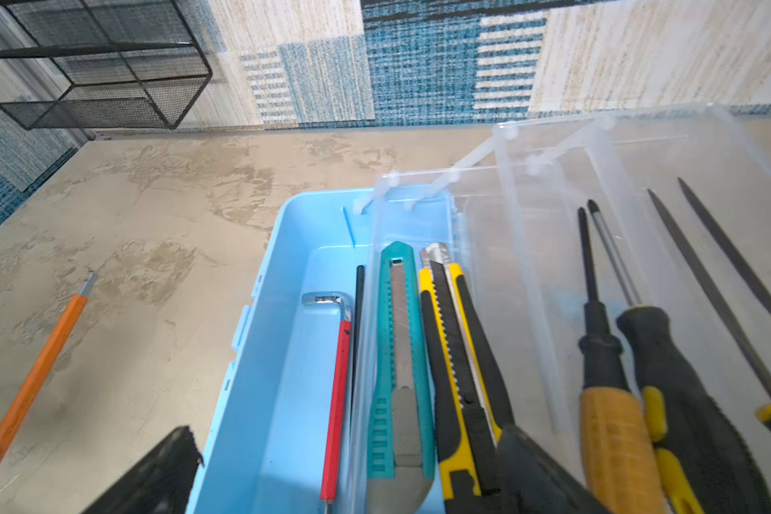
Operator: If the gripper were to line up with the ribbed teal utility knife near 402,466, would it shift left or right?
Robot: My answer: right.
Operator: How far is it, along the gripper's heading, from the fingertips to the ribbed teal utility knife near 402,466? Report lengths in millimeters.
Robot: Looks like 39 millimeters.
